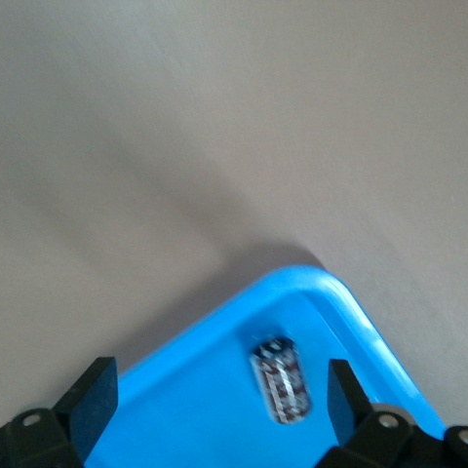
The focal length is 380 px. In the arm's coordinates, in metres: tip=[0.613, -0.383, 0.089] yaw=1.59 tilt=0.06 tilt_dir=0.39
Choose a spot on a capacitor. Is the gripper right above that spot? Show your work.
Capacitor: pixel (276, 363)
Going straight down, the gripper lands at: (226, 328)
Gap right in the image ~ 0.030 m
Gap up in the image ~ -0.025 m
Image right, in the arm's axes = (cos(yaw), sin(yaw)) = (cos(1.59), sin(1.59)) = (-0.019, 1.000)
Image up, in the arm's axes = (-sin(yaw), cos(yaw)) = (-1.000, -0.019)
Move = gap right * image right + gap up * image up = 0.030 * (-0.019, 1.000) + (-0.025) * (-1.000, -0.019) = (0.024, 0.030) m
Target = tip + move = (0.613, -0.383) + (0.024, 0.030) = (0.637, -0.353) m
Distance to move = sqrt(0.024**2 + 0.030**2) = 0.038 m
Lined up (within 0.02 m)? 0.038 >= 0.02, so no
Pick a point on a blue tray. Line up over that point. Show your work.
Blue tray: pixel (191, 409)
Going straight down, the gripper lands at: (226, 328)
Gap right in the image ~ -0.027 m
Gap up in the image ~ -0.072 m
Image right, in the arm's axes = (cos(yaw), sin(yaw)) = (cos(1.59), sin(1.59)) = (-0.019, 1.000)
Image up, in the arm's axes = (-sin(yaw), cos(yaw)) = (-1.000, -0.019)
Move = gap right * image right + gap up * image up = -0.027 * (-0.019, 1.000) + (-0.072) * (-1.000, -0.019) = (0.073, -0.026) m
Target = tip + move = (0.613, -0.383) + (0.073, -0.026) = (0.686, -0.409) m
Distance to move = sqrt(0.073**2 + (-0.026)**2) = 0.077 m
Lined up before the move (within 0.02 m)? 0.077 >= 0.02, so no
